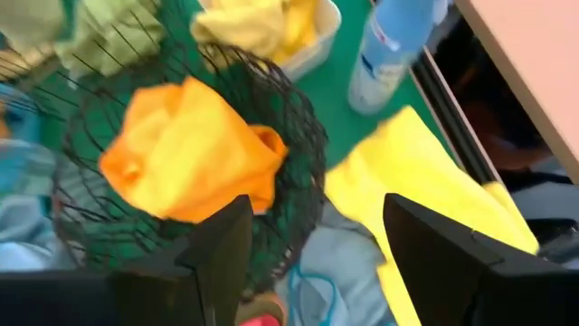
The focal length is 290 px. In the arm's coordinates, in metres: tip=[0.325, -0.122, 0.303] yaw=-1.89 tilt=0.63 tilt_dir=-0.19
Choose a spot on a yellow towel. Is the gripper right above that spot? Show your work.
Yellow towel: at (268, 26)
Where the gripper would land: (316, 234)
Offset right in the image: about -0.055 m
Offset up in the image: about 0.249 m
Image right, in the arm's axes = (cos(yaw), sin(yaw)) = (cos(-1.89), sin(-1.89)) = (-0.314, -0.949)
Image up, in the arm's axes = (-sin(yaw), cos(yaw)) = (0.949, -0.314)
Move = offset right * image right + offset up * image up = -0.055 * (-0.314, -0.949) + 0.249 * (0.949, -0.314) = (0.254, -0.026) m
Goal = tip + move = (0.325, -0.122) + (0.254, -0.026) = (0.579, -0.148) m
Distance to move = sqrt(0.254^2 + (-0.026)^2) = 0.255 m
Lined up (within 0.02 m)? 0.255 >= 0.02, so no
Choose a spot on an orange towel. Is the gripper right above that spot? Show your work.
Orange towel: at (187, 158)
Where the gripper would land: (316, 234)
Offset right in the image: about -0.129 m
Offset up in the image: about 0.071 m
Image right, in the arm's axes = (cos(yaw), sin(yaw)) = (cos(-1.89), sin(-1.89)) = (-0.314, -0.949)
Image up, in the arm's axes = (-sin(yaw), cos(yaw)) = (0.949, -0.314)
Move = offset right * image right + offset up * image up = -0.129 * (-0.314, -0.949) + 0.071 * (0.949, -0.314) = (0.108, 0.100) m
Goal = tip + move = (0.325, -0.122) + (0.108, 0.100) = (0.433, -0.022) m
Distance to move = sqrt(0.108^2 + 0.100^2) = 0.147 m
Lined up (within 0.02 m)? 0.147 >= 0.02, so no
